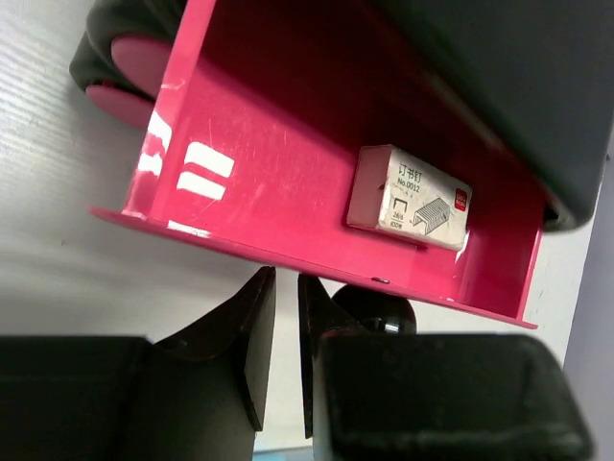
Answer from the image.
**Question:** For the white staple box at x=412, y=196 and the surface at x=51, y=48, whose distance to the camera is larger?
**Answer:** surface at x=51, y=48

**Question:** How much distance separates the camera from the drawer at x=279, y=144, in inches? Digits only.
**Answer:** 5.4

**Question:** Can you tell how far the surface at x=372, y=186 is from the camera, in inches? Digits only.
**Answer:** 5.8

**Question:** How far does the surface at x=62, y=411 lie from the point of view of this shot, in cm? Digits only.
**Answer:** 3.0

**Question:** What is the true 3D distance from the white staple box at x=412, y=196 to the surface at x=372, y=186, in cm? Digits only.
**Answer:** 1.7

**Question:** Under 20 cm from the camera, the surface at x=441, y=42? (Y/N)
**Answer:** Y

